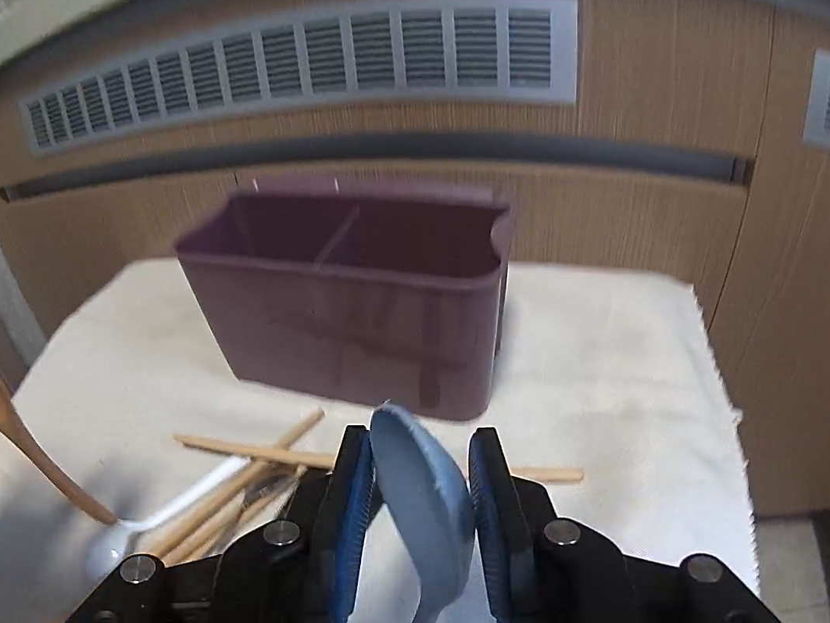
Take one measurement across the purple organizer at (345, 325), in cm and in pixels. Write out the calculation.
Physical size: about 13.6 cm
Edges: (327, 398), (349, 180)
Apparent size = sqrt((349 - 327)^2 + (398 - 180)^2) = 219 px
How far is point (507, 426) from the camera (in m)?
0.272
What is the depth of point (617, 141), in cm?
32.2
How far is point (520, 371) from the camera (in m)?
0.305
